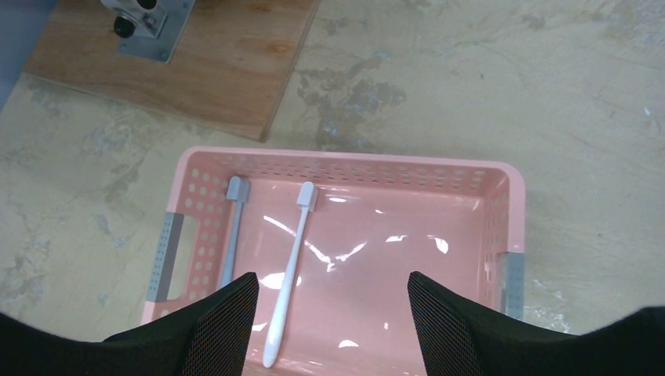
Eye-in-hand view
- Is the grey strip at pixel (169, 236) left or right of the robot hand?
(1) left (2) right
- (1)
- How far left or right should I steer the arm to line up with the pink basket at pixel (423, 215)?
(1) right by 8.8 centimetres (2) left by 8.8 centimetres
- (1)
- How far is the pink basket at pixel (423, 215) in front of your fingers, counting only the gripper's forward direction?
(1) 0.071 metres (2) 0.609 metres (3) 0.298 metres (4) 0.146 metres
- (4)
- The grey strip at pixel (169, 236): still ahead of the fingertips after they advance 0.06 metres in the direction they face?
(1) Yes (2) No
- (1)
